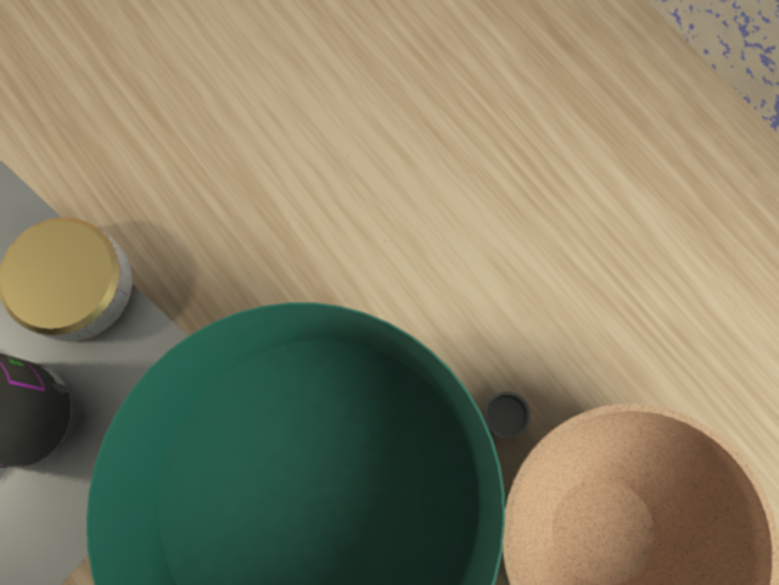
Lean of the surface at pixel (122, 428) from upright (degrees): 0
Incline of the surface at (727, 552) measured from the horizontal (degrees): 66
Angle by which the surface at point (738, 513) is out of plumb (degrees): 15
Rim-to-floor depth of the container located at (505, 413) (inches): 0.4
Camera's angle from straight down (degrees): 13
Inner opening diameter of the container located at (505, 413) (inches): 1.1
